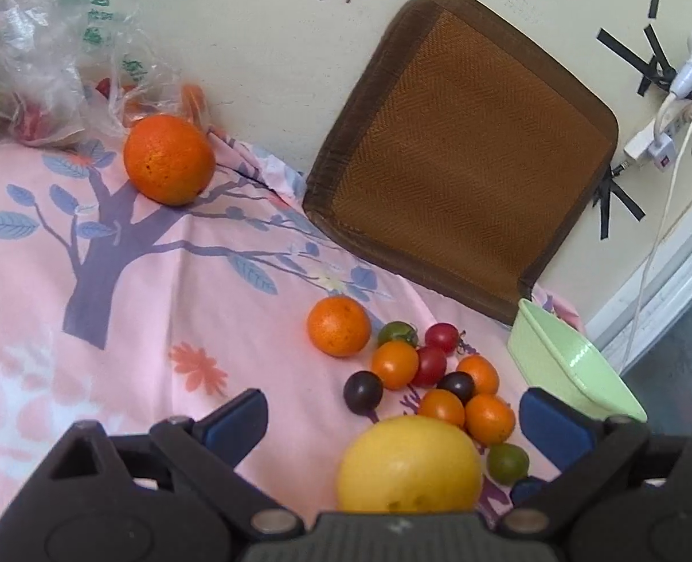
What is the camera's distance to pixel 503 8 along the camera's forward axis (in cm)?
40.5

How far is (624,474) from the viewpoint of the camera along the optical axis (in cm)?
6.7

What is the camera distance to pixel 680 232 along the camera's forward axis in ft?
2.12

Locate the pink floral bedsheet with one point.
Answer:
[17,302]

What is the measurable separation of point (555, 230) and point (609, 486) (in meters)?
0.60

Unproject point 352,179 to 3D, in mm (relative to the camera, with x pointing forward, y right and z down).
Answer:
(500, 7, -120)

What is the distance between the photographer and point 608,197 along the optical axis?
1.935 feet

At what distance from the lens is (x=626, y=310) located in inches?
28.07

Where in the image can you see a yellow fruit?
(409, 465)

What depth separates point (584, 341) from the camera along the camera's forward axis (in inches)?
20.66

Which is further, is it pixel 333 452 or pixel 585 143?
pixel 585 143

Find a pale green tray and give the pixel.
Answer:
(572,365)

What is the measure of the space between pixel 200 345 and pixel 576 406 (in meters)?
0.34

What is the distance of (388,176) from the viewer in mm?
503

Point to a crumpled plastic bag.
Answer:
[17, 44]

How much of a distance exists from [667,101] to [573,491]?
0.59 metres

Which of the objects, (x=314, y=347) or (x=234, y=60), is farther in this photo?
(x=234, y=60)

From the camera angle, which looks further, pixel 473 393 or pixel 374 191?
pixel 374 191

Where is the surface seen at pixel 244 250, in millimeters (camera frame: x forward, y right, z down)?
(317, -77, -23)

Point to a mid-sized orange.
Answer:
(338, 326)

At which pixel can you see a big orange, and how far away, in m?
(169, 158), 0.274 m

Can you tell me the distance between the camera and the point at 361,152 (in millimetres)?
483

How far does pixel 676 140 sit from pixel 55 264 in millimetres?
780
